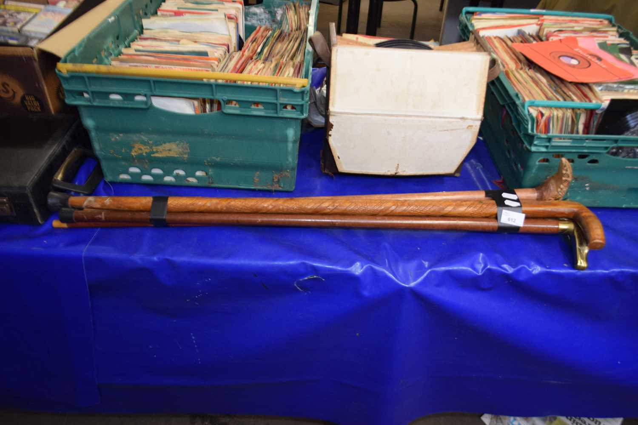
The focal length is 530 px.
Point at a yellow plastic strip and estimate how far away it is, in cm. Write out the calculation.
Position in the image: (176, 73)
Endpoints: (57, 67), (306, 81)
Size in the image = sqrt((306 - 57)^2 + (81 - 67)^2) = 249 px
Physical size ≈ 38.5 cm
Depth = focal length * physical size / size in the image = 530 * 38.5 / 249 = 81.9 cm
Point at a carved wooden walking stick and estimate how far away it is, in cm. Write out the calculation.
Position in the image: (348, 208)
Endpoints: (68, 200), (596, 219)
Size in the image = sqrt((596 - 68)^2 + (219 - 200)^2) = 528 px
Physical size ≈ 86.6 cm
Depth = focal length * physical size / size in the image = 530 * 86.6 / 528 = 86.9 cm
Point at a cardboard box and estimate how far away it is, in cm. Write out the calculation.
Position in the image: (403, 109)
Endpoints: (329, 117), (483, 99)
Size in the image = sqrt((483 - 329)^2 + (117 - 99)^2) = 155 px
Physical size ≈ 26.0 cm
Depth = focal length * physical size / size in the image = 530 * 26.0 / 155 = 88.9 cm
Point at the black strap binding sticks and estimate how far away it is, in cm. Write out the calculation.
Position in the image: (507, 209)
Endpoints: (498, 190), (516, 231)
Size in the image = sqrt((516 - 498)^2 + (231 - 190)^2) = 45 px
Physical size ≈ 7.3 cm
Depth = focal length * physical size / size in the image = 530 * 7.3 / 45 = 86.0 cm
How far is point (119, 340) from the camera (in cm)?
93.1
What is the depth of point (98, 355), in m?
0.94
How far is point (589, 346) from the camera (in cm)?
91.2
